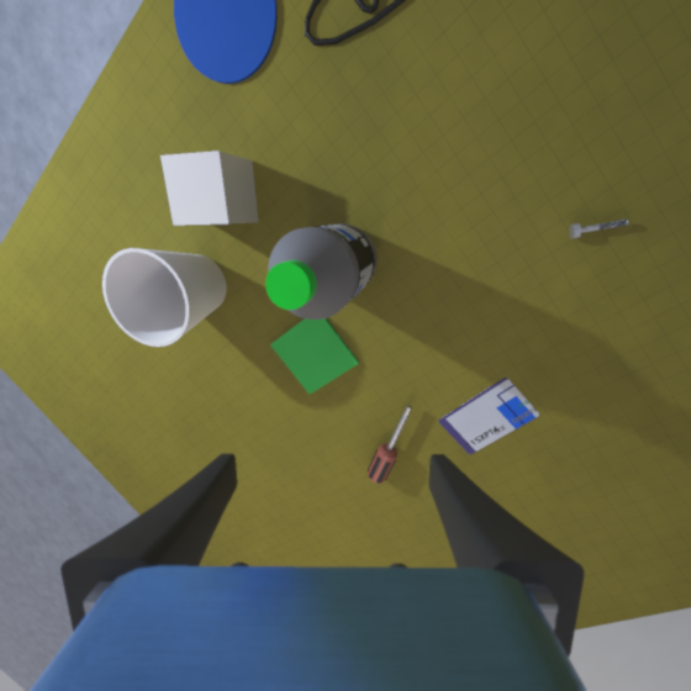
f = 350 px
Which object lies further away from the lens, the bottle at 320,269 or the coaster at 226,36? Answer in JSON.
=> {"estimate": "coaster"}
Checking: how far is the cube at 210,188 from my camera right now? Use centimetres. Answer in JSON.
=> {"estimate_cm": 29.9}
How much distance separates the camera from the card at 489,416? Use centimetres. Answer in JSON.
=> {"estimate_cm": 36.8}
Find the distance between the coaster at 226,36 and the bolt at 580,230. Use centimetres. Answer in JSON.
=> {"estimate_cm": 34.2}
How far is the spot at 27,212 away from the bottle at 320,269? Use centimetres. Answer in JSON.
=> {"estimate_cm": 42.7}
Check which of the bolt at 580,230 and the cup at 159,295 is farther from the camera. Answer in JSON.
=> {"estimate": "cup"}
